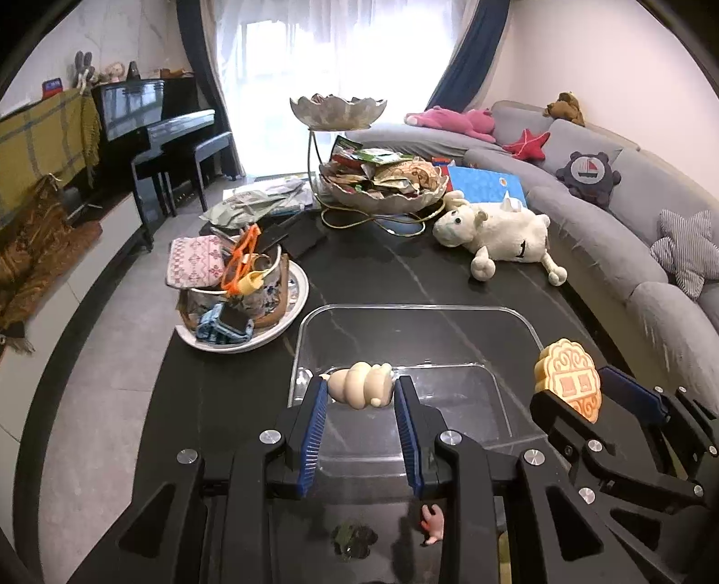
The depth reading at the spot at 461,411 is 28.0 centimeters.
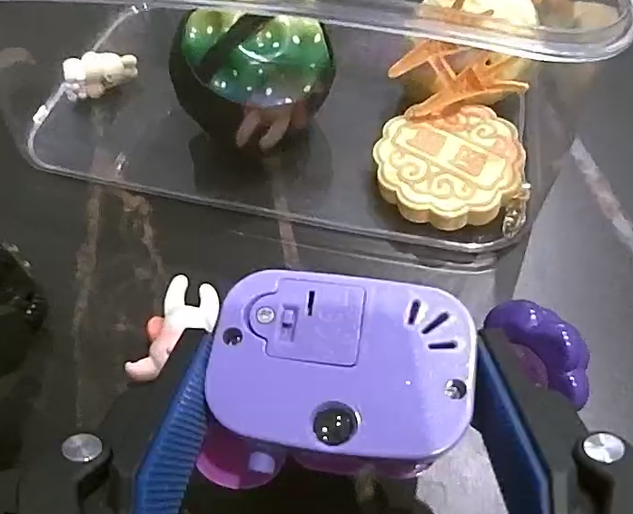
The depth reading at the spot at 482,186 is 18.8 centimeters.
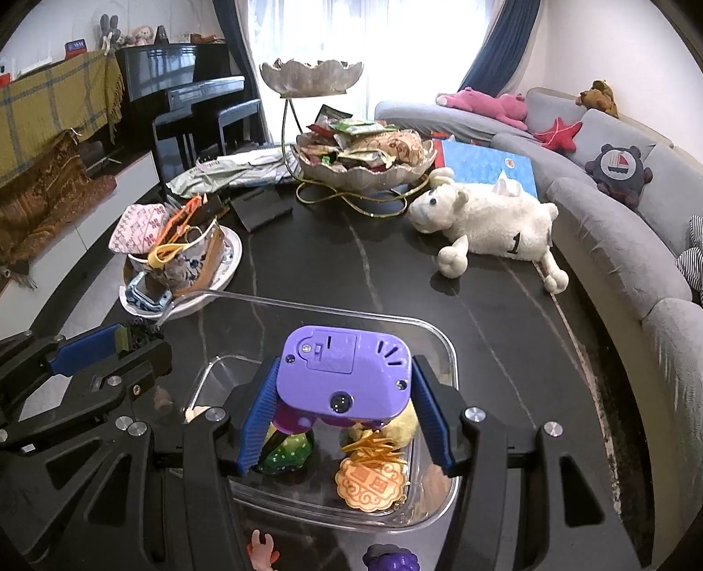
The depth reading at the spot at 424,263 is 40.5 centimeters.
